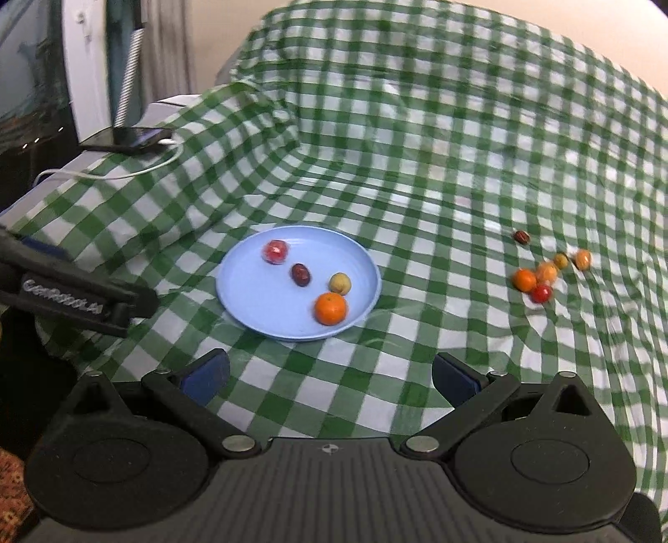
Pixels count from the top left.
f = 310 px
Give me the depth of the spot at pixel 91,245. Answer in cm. It's 28.8 cm away.
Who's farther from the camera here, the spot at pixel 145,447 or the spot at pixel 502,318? The spot at pixel 502,318 is the farther one.
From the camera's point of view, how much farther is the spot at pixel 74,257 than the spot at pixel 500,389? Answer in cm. Around 19.0 cm, I think.
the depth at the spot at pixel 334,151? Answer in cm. 61.3 cm from the camera.
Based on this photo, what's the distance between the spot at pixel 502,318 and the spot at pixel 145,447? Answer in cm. About 40.3 cm apart.
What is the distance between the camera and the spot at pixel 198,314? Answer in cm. Maybe 33.8 cm.
